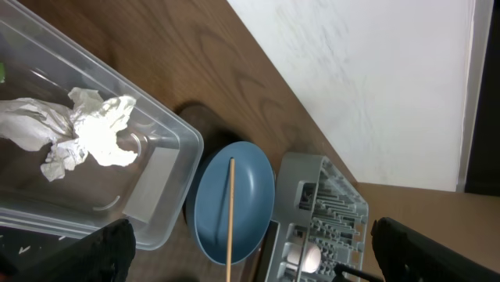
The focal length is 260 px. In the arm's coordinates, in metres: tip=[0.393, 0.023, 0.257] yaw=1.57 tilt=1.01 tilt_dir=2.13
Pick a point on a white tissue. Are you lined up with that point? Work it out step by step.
White tissue: at (39, 122)
Spot straight below the gripper: (41, 174)
Gap right in the image ≈ -0.009 m
Gap up in the image ≈ 0.049 m
Image right, in the arm's axes = (cos(yaw), sin(yaw)) = (cos(1.57), sin(1.57)) = (0.001, 1.000)
Image up, in the arm's axes = (-sin(yaw), cos(yaw)) = (-1.000, 0.001)
Move = gap right · image right + gap up · image up = -0.009 · (0.001, 1.000) + 0.049 · (-1.000, 0.001) = (-0.049, -0.009) m
Goal = tip + move = (0.393, 0.023) + (-0.049, -0.009) = (0.344, 0.014) m
Length of the move = √((-0.049)² + (-0.009)²) = 0.050 m
Lined up (within 0.02 m)? 0.050 ≥ 0.02, so no
